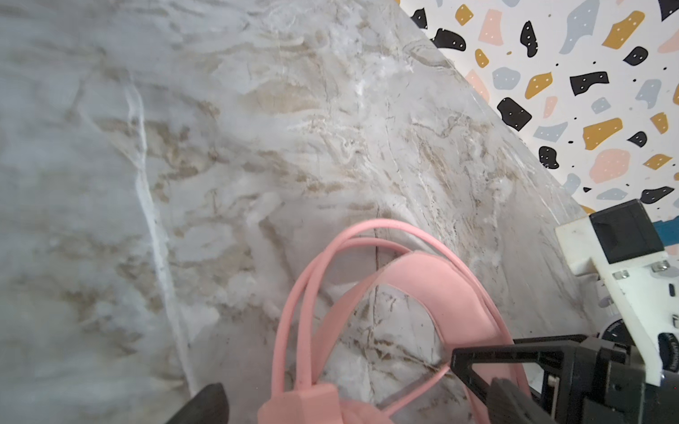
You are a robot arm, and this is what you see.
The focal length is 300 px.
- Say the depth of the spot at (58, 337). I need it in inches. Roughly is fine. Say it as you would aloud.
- five inches
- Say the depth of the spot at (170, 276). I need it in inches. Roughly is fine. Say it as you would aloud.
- six inches
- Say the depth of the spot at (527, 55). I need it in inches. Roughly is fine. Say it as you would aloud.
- sixteen inches
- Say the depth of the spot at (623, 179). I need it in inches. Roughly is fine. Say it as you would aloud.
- eighteen inches
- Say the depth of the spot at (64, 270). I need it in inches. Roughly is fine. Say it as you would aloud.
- six inches
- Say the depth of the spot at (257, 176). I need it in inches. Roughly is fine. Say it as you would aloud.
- eight inches
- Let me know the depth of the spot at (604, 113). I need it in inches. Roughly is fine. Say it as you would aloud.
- seventeen inches
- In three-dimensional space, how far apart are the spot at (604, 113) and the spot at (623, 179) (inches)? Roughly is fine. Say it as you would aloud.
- five inches
